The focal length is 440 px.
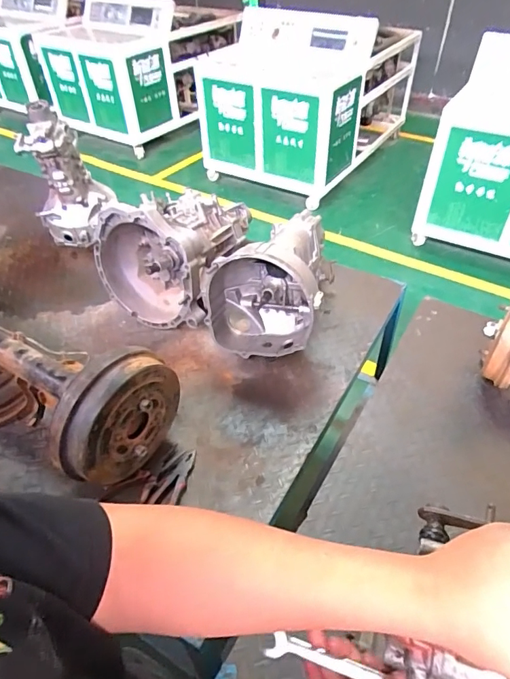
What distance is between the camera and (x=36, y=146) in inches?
53.83

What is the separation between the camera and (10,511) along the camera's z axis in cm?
28.6

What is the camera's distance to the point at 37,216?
5.273ft

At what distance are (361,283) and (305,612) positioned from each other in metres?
1.18

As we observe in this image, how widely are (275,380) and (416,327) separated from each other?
0.44 metres

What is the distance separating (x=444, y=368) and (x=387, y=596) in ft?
3.11

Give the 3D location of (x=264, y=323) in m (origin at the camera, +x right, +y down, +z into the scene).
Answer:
(0.027, -0.045, 1.221)

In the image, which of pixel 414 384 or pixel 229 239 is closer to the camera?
pixel 414 384

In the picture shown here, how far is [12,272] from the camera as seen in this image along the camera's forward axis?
1.49m

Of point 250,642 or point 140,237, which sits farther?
point 140,237

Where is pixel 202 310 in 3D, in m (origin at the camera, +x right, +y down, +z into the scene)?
(-0.140, -0.079, 1.189)

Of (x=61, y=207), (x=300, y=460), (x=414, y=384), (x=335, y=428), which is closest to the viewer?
(x=300, y=460)

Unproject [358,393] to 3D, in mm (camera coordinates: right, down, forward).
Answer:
(423, 222, 1785)

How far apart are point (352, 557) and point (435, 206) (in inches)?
107.65

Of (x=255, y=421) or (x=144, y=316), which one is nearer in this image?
(x=255, y=421)

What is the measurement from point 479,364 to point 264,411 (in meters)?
0.58

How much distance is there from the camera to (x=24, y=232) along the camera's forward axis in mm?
1703

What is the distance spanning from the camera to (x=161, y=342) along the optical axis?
125.2 cm

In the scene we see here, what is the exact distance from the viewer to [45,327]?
1.32m

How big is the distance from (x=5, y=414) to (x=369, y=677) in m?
0.94

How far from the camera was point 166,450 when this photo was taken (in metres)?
0.97

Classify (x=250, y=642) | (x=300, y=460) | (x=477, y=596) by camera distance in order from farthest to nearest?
(x=300, y=460), (x=250, y=642), (x=477, y=596)

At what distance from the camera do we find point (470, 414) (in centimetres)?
105.0
